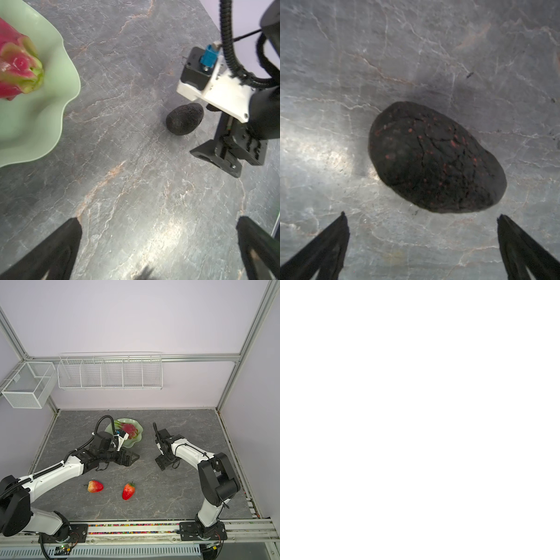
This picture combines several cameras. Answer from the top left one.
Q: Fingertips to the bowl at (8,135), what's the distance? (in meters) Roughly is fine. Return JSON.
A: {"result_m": 0.21}
